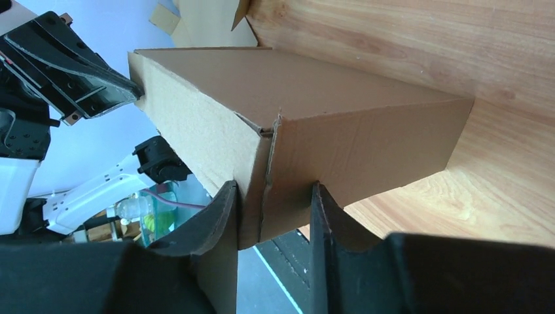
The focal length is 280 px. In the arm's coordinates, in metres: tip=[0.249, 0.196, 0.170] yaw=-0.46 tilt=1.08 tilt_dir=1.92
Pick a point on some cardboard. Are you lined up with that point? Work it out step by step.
Cardboard: at (278, 120)
Going straight down, the gripper lands at: (422, 149)
Error right in the picture ≈ 0.026 m (measured in the arm's xy plane; from this camera angle, the point appears left of the landing spot)
Error up in the picture ≈ 0.040 m
Picture right, in the arm's axes = (cos(yaw), sin(yaw)) = (cos(-0.46), sin(-0.46)) = (0.896, -0.444)
Picture up, in the arm's axes = (-sin(yaw), cos(yaw)) = (0.444, 0.896)
Move = error right × picture right + error up × picture up = 0.026 × (0.896, -0.444) + 0.040 × (0.444, 0.896) = (0.041, 0.024) m
Goal = tip + move = (0.249, 0.196) + (0.041, 0.024) = (0.290, 0.220) m
Length of the move = √(0.041² + 0.024²) = 0.048 m
Lined up (within 0.02 m)? 0.048 ≥ 0.02, so no
